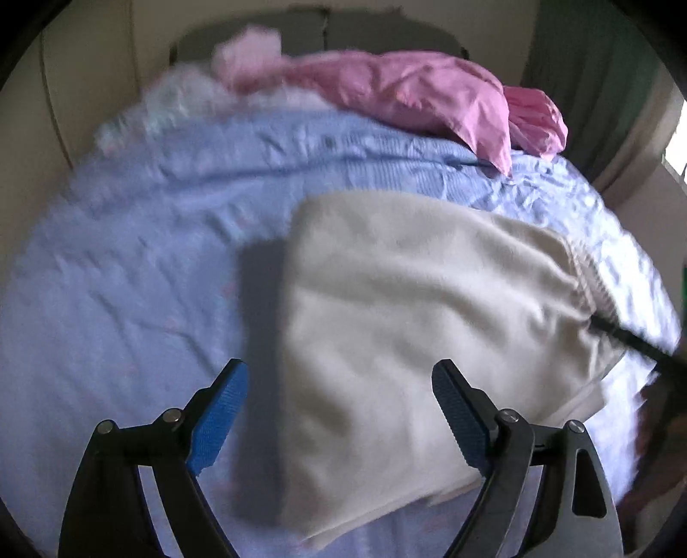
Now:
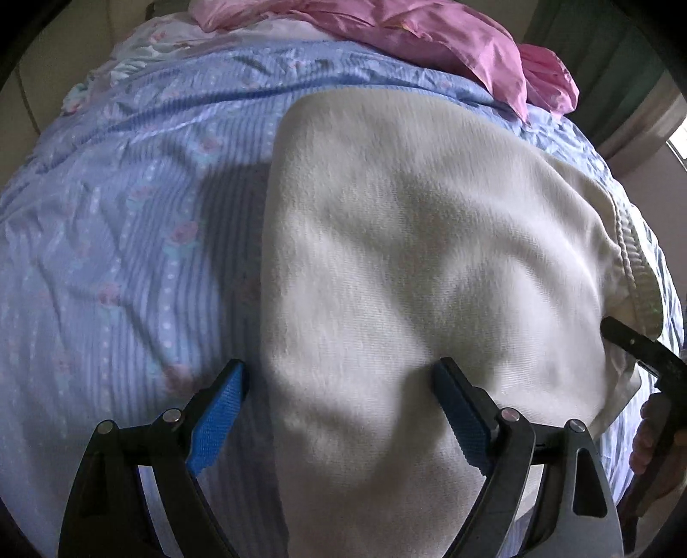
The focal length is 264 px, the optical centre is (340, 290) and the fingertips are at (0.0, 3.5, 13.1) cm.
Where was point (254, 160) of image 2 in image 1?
[277, 238]
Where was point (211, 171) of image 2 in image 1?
[245, 244]
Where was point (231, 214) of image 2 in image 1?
[262, 280]
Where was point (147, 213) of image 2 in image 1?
[197, 272]
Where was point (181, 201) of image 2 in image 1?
[224, 265]
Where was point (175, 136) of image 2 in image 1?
[214, 212]
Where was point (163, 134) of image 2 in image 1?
[205, 209]
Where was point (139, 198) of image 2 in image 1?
[190, 259]
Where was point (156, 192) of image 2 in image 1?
[203, 256]
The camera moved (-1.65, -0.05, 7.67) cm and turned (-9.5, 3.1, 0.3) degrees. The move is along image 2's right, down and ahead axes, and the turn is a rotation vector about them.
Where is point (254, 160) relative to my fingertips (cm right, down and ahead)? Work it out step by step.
In image 1: (277, 238)
Lens distortion: too large to triangulate
Depth by eye: about 16.7 cm
Right of the camera: about -6.2 cm
Down from the camera: about -9.4 cm
From the fingertips = (right, down, depth) - fingertips = (-6.2, -9.4, 16.7) - (0.0, 3.5, 13.1) = (-6.2, -12.9, 3.6) cm
Between the fingers? no
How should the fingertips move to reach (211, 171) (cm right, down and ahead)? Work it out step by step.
In image 1: (245, 244)
Lens distortion: too large to triangulate
Depth by eye: about 16.1 cm
Right of the camera: about -9.4 cm
Down from the camera: about -8.7 cm
From the fingertips = (right, down, depth) - fingertips = (-9.4, -8.7, 16.1) - (0.0, 3.5, 13.1) = (-9.4, -12.2, 3.0) cm
Between the fingers? no
